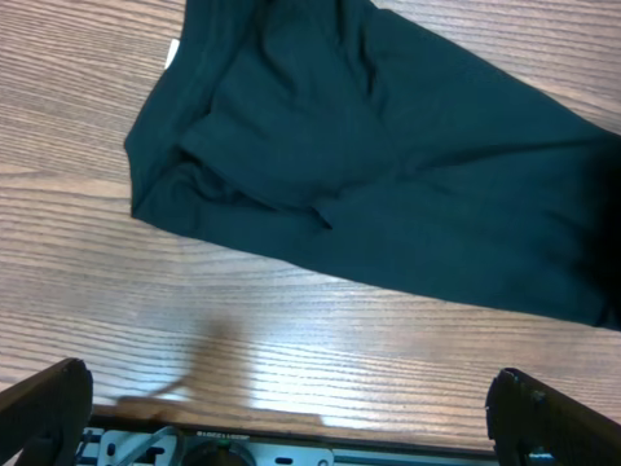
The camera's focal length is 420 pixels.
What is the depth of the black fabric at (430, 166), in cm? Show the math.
True span ≈ 22.7 cm
Endpoints: (398, 288), (462, 49)
Span in pixels = √((462 − 398)² + (288 − 49)²) = 247 px
Depth = focal length × true span ÷ span in pixels = 420 × 22.7 ÷ 247 = 38.6 cm
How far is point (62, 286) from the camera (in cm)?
35.5
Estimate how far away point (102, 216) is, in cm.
35.5
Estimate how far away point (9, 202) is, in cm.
34.3
